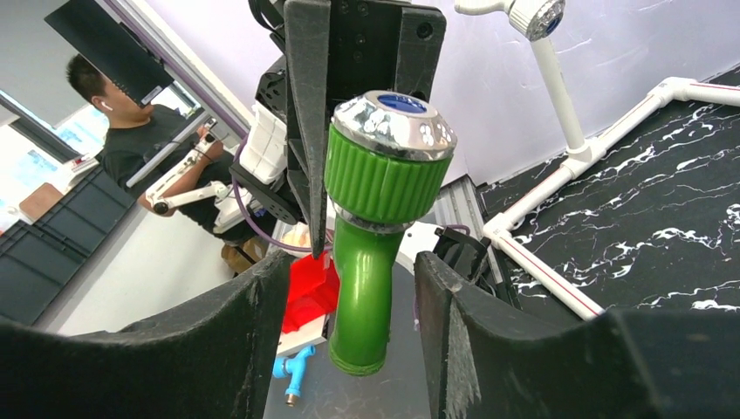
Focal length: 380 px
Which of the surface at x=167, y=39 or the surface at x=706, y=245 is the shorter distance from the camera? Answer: the surface at x=706, y=245
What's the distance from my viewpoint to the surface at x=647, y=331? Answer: 0.034 metres
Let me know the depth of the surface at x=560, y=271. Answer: 0.533 metres
